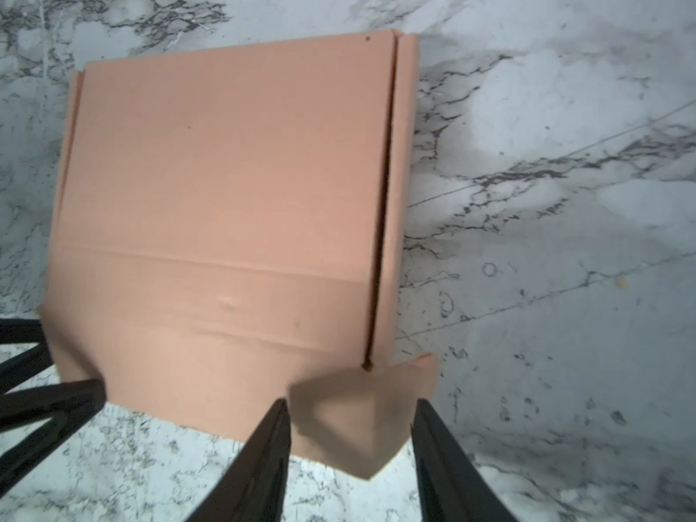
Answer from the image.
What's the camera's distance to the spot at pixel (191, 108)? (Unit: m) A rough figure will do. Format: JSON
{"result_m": 0.11}
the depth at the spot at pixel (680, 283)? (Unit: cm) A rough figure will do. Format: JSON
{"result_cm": 11}
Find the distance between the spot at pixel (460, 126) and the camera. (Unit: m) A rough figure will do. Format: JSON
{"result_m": 0.13}
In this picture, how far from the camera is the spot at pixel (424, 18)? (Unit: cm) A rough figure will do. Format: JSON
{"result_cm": 14}
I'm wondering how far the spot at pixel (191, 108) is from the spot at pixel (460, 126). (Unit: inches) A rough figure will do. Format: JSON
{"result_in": 4}
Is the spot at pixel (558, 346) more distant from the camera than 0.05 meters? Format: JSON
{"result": true}
